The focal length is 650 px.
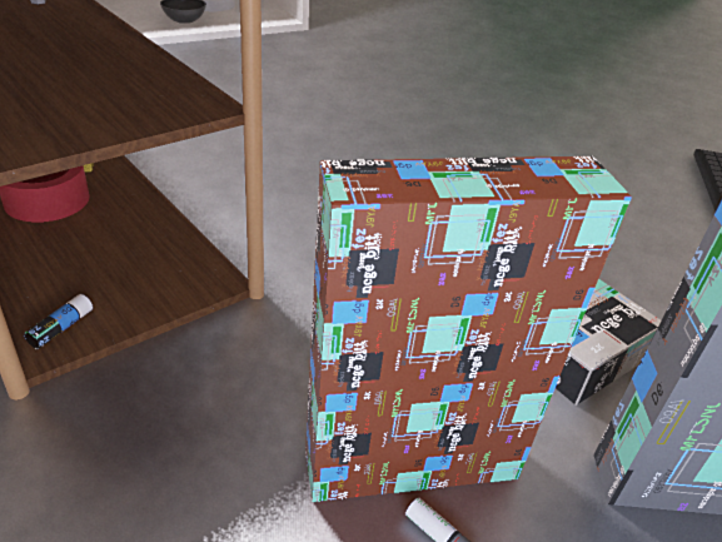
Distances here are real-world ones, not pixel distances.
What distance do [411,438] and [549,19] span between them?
153.1 cm

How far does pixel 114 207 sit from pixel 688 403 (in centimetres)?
70.6

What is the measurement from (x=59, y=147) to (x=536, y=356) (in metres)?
0.420

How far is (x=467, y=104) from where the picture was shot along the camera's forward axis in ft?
4.106

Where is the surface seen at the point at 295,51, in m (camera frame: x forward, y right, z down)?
(1.399, -0.140, -0.469)

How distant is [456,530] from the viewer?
0.526 metres

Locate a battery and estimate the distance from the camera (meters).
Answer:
[58,322], 0.656 meters

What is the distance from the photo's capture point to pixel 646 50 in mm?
1599

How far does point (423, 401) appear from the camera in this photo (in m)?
0.495

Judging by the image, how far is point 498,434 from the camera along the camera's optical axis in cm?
54.0

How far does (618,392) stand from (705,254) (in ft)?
0.880

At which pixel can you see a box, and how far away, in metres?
(446,313), 0.441 metres

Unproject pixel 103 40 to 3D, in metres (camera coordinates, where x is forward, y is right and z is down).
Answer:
(0.736, -0.292, -0.261)

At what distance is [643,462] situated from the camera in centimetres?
53.8

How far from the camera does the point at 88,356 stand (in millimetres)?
649

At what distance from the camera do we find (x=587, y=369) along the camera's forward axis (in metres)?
0.638
